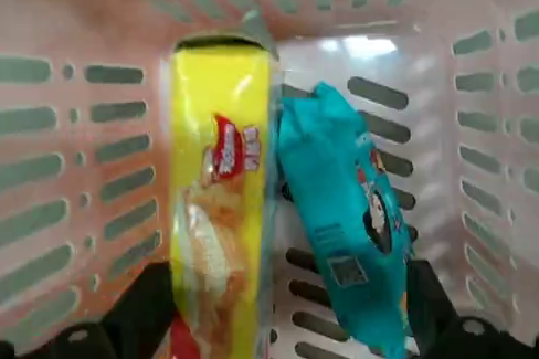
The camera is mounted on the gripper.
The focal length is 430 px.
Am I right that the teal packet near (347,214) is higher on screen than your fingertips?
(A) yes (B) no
A
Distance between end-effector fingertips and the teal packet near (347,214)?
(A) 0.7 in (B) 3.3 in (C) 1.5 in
C
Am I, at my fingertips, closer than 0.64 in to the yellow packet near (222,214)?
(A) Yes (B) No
B
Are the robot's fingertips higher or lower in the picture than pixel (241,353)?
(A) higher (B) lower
A
